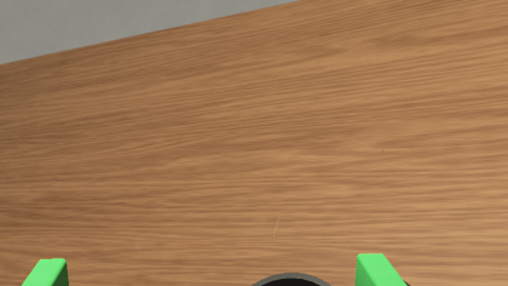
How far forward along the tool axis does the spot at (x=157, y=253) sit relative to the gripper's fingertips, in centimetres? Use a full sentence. Moving straight along its axis, the tool tip reaches the level of the spot at (x=157, y=253) after 26.9 cm.
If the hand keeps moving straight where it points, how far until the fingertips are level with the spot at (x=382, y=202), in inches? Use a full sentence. Along the gripper's pointing direction, the spot at (x=382, y=202) lies ahead of the fingertips by 8.9 in.
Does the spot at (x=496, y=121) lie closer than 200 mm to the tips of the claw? No.
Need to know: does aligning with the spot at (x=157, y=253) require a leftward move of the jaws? Yes.
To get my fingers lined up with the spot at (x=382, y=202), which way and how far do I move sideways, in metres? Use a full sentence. I need to move sideways to line up with the spot at (x=382, y=202), and the move is 0.127 m to the right.
